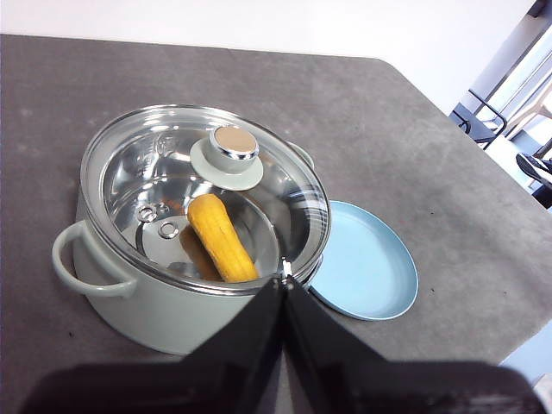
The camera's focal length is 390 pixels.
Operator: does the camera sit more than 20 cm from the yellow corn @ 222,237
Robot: Yes.
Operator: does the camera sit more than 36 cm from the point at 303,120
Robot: Yes.
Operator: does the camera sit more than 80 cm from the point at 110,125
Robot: No.
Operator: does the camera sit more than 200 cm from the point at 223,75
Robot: No.
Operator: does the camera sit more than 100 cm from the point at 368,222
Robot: No.
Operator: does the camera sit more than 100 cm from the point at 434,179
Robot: No.
